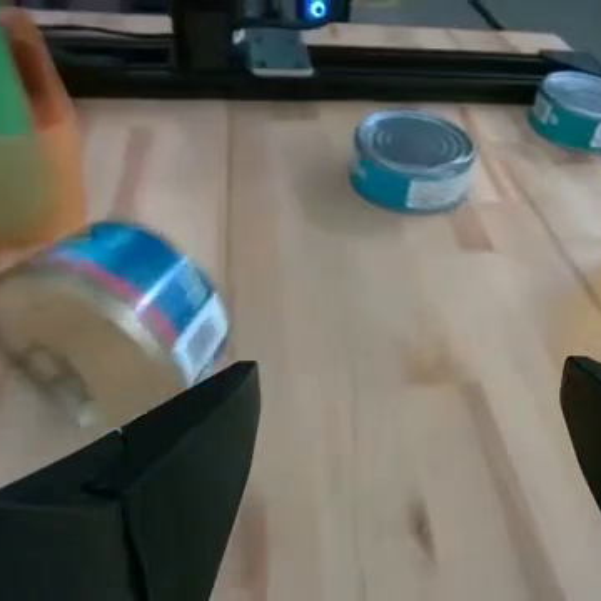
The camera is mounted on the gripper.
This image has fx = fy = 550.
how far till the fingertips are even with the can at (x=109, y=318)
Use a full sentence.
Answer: Depth-wise, along the approach, the can at (x=109, y=318) lies in front of the fingers by 73 mm.
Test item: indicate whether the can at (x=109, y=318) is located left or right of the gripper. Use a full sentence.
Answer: Horizontally, the can at (x=109, y=318) is offset from the gripper to the left.
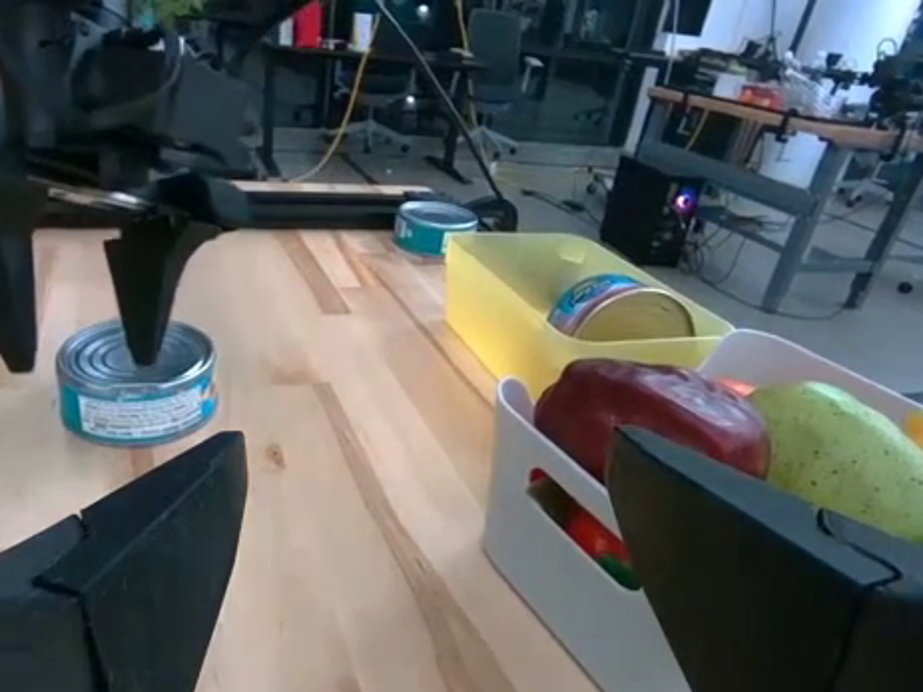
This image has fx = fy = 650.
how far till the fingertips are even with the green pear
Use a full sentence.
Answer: Depth-wise, along the approach, the green pear lies in front of the fingers by 101 mm.
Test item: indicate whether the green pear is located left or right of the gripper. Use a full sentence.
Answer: Horizontally, the green pear is offset from the gripper to the right.
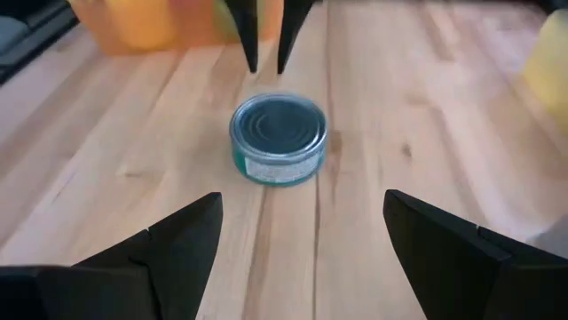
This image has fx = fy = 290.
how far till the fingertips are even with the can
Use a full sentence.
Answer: Depth-wise, along the approach, the can lies in front of the fingers by 131 mm.
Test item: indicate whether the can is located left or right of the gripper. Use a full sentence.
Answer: Horizontally, the can is offset from the gripper to the left.
